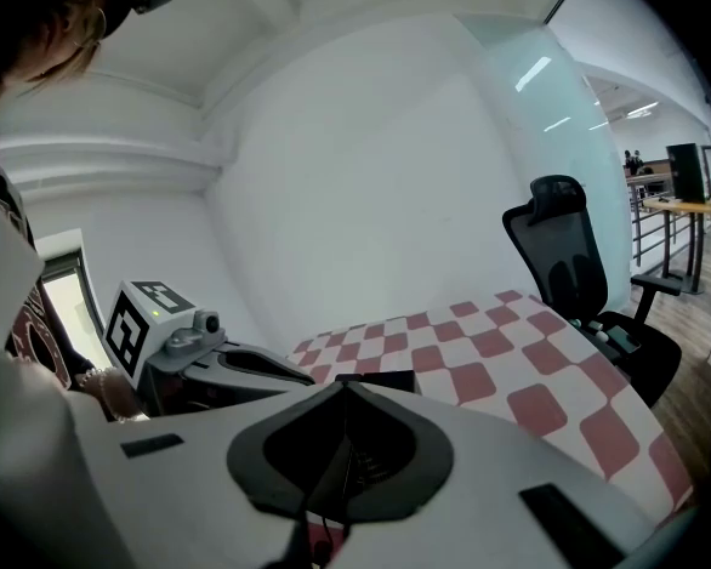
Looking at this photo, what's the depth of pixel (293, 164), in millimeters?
1026 mm
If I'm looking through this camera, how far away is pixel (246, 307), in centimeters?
147.8 cm
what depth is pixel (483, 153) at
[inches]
30.7 in
